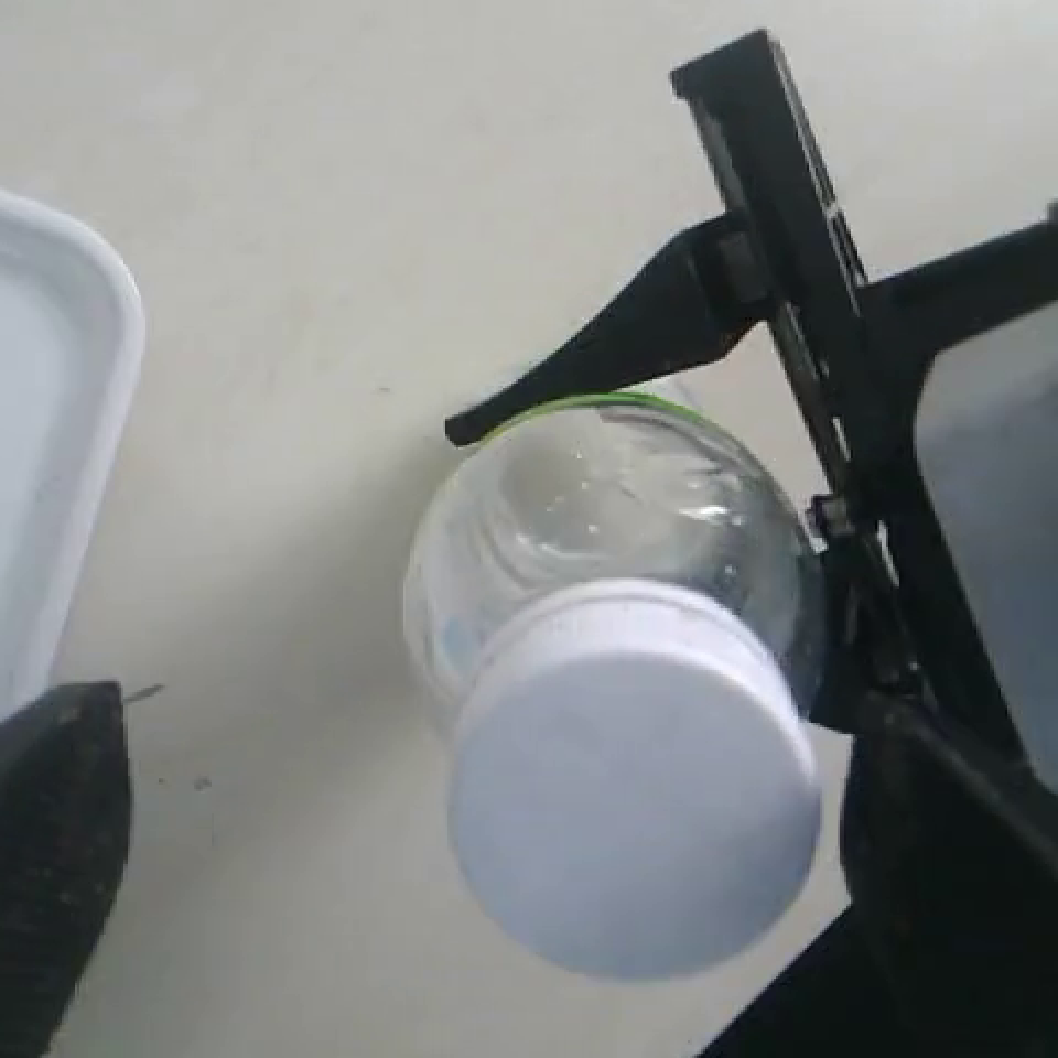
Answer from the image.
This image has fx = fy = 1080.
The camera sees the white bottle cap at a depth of 0.12 m.
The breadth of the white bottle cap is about 0.04 m.
